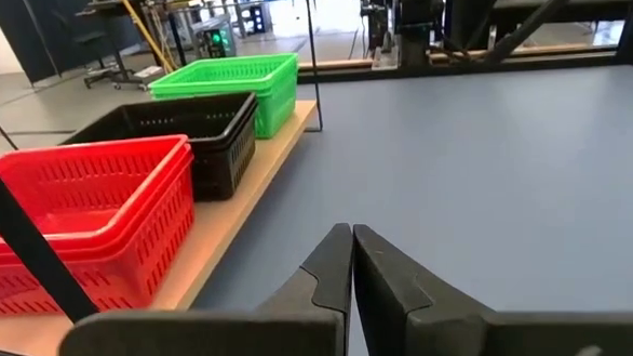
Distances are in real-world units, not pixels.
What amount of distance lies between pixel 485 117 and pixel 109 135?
47.1 cm

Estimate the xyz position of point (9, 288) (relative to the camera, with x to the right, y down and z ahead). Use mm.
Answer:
(-182, 65, 205)

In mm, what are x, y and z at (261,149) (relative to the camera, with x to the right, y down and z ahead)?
(-60, -31, 390)

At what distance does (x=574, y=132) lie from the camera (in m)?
0.426

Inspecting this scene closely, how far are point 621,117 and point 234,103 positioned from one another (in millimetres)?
484

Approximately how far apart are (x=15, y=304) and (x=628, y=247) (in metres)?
0.430

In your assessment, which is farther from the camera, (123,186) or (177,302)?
(123,186)

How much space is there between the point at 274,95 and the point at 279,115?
0.102ft

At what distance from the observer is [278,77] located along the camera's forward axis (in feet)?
1.278

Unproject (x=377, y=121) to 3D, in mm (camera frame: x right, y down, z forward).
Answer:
(92, -85, 530)

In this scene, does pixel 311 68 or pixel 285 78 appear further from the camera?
pixel 311 68

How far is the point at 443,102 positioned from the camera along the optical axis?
0.559 metres

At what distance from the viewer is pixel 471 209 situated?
32.9cm

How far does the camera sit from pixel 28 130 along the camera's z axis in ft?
10.123

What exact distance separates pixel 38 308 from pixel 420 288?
0.822 feet

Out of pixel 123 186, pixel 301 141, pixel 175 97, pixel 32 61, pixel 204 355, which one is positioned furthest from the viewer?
pixel 32 61

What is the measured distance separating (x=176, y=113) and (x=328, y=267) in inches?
13.59

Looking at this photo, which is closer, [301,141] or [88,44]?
[301,141]

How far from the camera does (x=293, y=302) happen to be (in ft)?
0.199

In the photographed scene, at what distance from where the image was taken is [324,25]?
464.7cm

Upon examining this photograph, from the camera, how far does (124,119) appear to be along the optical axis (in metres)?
0.372

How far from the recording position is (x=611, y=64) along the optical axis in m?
0.604

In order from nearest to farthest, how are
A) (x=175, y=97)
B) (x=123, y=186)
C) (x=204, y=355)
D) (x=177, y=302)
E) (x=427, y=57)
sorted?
(x=204, y=355)
(x=177, y=302)
(x=123, y=186)
(x=175, y=97)
(x=427, y=57)
